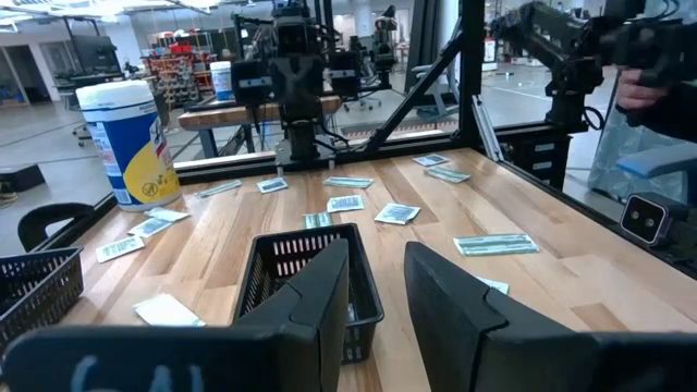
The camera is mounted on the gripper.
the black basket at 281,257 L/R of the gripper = left
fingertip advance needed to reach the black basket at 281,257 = 24.5 centimeters
